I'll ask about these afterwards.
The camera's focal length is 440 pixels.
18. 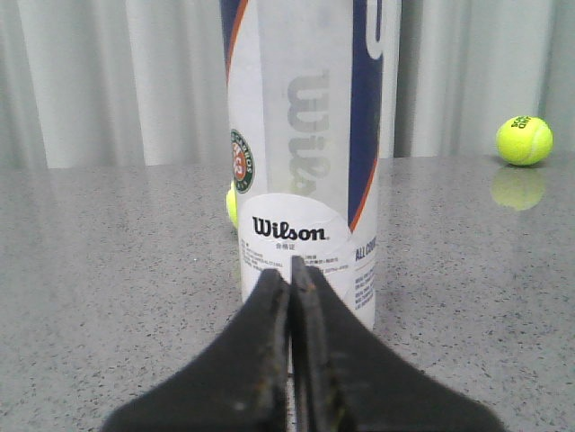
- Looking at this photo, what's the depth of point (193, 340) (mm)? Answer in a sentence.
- It's 267 millimeters away.
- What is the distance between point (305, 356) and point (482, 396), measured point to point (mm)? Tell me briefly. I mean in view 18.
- About 174 millimeters, straight-line.
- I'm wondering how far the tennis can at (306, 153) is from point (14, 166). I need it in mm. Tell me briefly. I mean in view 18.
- Around 648 millimeters.
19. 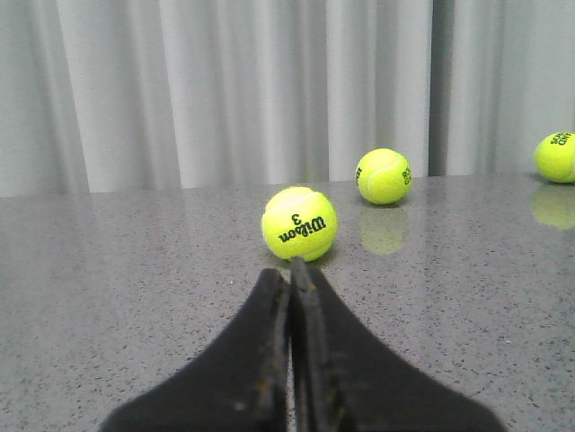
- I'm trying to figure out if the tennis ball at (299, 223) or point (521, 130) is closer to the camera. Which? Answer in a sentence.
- It looks like the tennis ball at (299, 223) is nearer.
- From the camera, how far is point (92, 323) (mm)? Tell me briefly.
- Around 328 millimeters.
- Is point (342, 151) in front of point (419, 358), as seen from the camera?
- No.
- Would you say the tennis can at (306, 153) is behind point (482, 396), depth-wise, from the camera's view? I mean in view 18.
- No.
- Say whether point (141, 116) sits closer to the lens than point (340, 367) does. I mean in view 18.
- No.
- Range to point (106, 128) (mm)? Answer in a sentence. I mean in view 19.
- Its depth is about 659 millimeters.
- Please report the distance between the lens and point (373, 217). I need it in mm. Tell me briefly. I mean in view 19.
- Looks like 504 millimeters.
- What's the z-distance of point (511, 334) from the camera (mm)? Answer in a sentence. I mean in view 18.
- Its depth is about 263 millimeters.
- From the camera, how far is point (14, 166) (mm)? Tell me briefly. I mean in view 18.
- Approximately 678 millimeters.
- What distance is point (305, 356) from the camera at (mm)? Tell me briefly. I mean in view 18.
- Somewhere near 87 millimeters.
